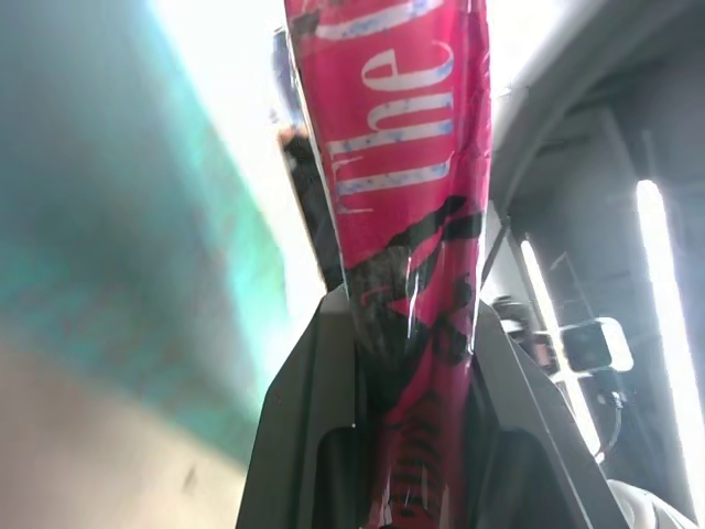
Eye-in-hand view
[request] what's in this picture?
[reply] a shiny pink packet with white lettering and black markings is held between dark gripper fingers, with a blurry teal shape on the left and bright light tubes on the right.
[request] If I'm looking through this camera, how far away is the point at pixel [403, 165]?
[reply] About 5.6 cm
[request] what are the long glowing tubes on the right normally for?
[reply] they're normally used to light up a room.
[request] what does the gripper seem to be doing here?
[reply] it seems to be gripping a packet, maybe to pick it up or move it.
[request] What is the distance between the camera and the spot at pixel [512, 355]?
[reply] About 6.6 cm
